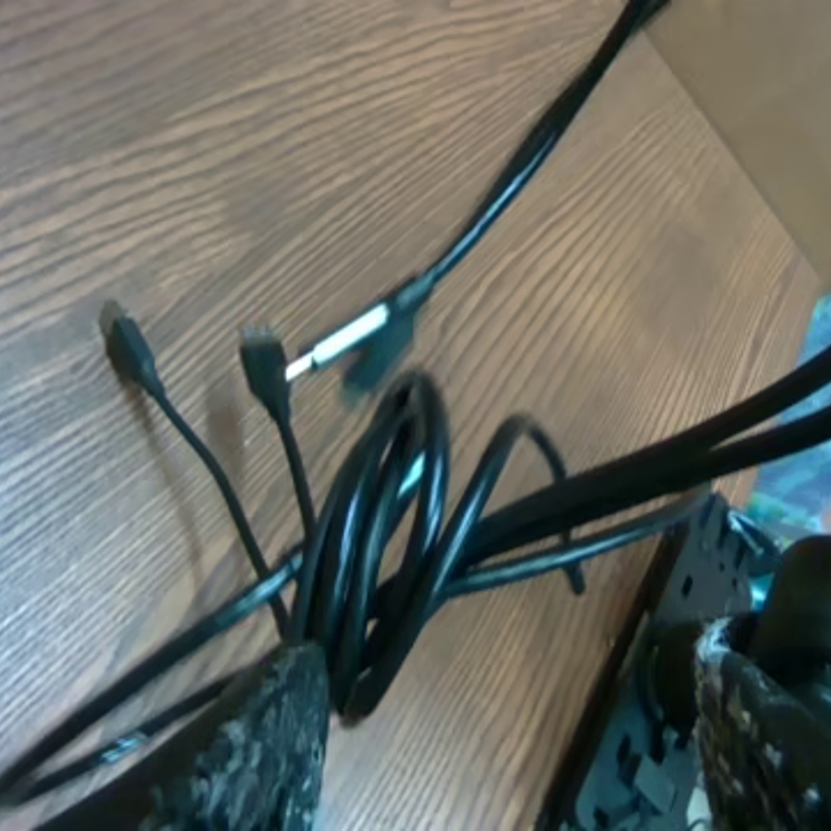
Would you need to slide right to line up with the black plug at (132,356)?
no
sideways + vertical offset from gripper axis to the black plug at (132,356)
The sideways and vertical offset from the gripper's axis to the black plug at (132,356) is 16.4 centimetres left and 4.3 centimetres down.
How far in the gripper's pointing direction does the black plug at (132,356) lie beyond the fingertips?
The forward offset of the black plug at (132,356) from the gripper's fingertips along the approach axis is 22.0 centimetres.
